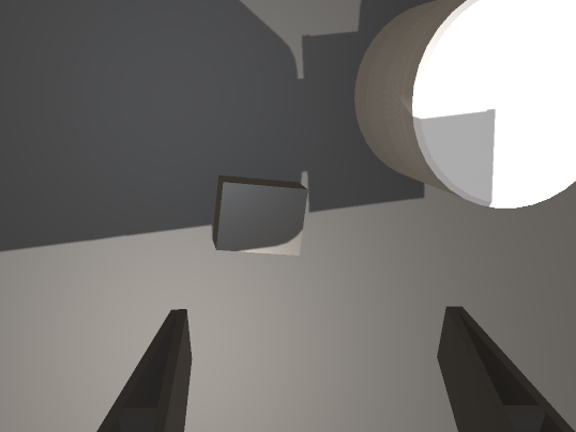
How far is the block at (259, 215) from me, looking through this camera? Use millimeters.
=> 165 mm
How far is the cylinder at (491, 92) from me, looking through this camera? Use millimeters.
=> 138 mm
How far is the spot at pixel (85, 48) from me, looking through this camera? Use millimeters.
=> 158 mm
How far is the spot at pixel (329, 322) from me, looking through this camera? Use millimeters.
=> 189 mm
